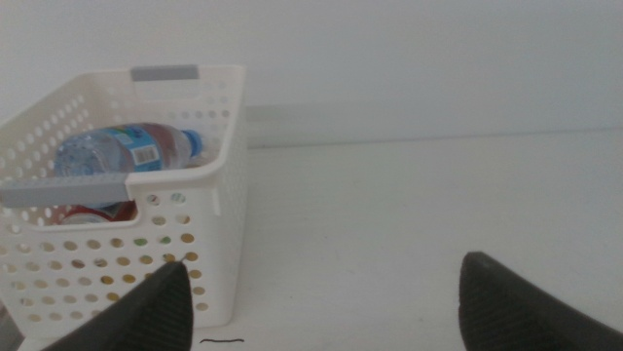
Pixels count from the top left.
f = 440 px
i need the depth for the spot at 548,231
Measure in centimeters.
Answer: Around 43.9 centimeters
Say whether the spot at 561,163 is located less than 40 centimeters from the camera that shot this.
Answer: Nope
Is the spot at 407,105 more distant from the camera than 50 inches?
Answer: Nope
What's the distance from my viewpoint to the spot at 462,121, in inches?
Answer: Around 25.3 inches
